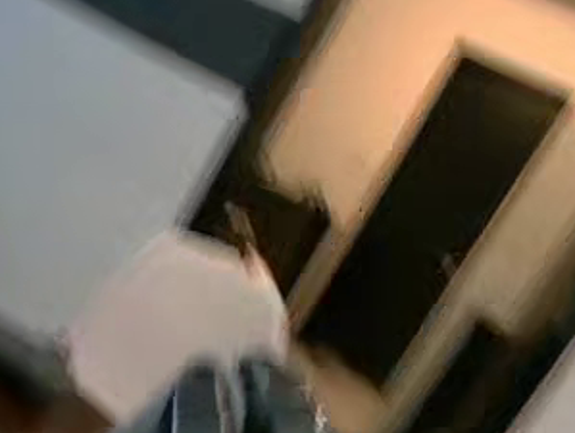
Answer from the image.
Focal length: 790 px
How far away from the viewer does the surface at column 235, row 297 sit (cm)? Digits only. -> 125.3
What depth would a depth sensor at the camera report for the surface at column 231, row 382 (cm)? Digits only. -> 10.6
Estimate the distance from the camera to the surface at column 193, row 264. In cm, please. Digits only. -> 124.5
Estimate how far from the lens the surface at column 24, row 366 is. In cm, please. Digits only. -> 61.8
